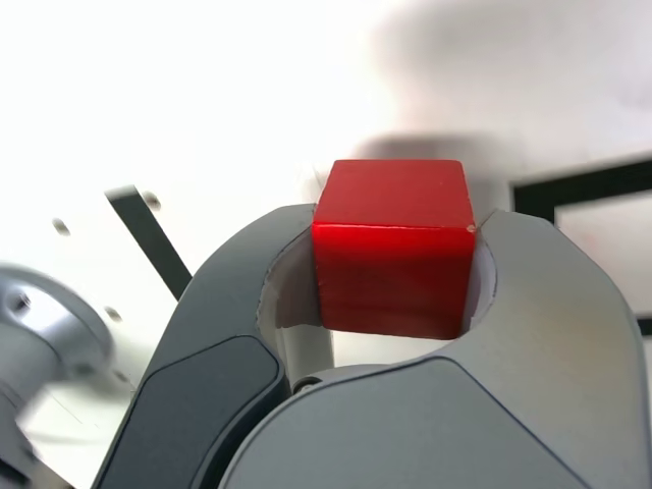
Give me the width of the red cube, please.
A. 6 centimeters
B. 10 centimeters
C. 2 centimeters
D. 4 centimeters
D.
